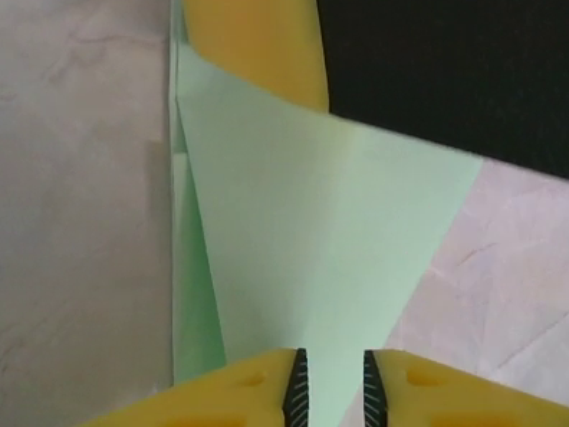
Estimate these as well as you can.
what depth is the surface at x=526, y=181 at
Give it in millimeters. 172 mm.
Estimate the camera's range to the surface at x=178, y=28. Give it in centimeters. 10.0 cm.
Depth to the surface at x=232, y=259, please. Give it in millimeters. 111 mm.
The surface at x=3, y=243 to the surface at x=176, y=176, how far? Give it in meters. 0.029 m.
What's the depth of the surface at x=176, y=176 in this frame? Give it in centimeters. 10.3 cm.
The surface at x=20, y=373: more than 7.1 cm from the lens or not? Yes.
